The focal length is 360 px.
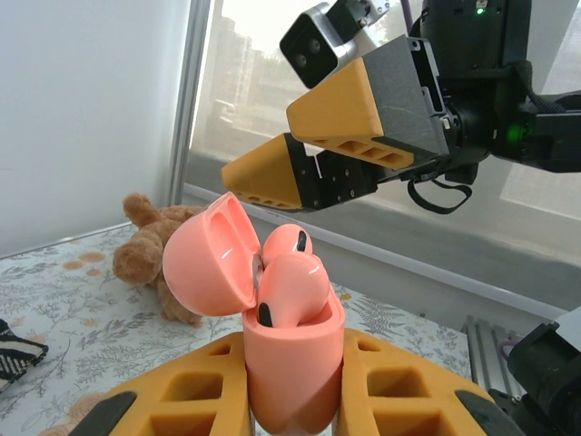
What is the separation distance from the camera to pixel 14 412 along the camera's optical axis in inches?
12.85

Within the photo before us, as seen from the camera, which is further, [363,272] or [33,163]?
[363,272]

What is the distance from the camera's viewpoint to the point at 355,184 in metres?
0.243

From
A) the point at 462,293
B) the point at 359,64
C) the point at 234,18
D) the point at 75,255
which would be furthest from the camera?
the point at 234,18

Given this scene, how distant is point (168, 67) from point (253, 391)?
87.0cm

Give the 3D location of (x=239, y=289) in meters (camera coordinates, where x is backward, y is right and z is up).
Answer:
(-0.079, -0.010, -0.016)

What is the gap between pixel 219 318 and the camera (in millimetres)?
531

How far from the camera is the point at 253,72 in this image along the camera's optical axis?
836 mm

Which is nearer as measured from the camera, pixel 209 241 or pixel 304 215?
pixel 209 241

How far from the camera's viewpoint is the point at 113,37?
66.5 cm

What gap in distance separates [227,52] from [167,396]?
0.896m

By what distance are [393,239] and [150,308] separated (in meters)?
0.519

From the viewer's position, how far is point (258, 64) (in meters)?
0.827

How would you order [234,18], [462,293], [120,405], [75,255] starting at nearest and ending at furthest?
1. [120,405]
2. [75,255]
3. [462,293]
4. [234,18]

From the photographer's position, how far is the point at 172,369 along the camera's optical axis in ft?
0.252

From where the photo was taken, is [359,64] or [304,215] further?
[304,215]

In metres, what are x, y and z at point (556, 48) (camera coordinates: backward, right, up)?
(-0.625, 0.475, 0.299)

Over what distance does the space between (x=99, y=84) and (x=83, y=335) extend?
0.476 metres

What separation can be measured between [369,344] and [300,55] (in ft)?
0.732

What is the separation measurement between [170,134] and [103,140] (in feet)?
0.620

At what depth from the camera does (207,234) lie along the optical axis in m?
0.079

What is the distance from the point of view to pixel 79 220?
28.67 inches

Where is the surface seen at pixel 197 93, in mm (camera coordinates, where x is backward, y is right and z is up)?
(-856, -214, 301)
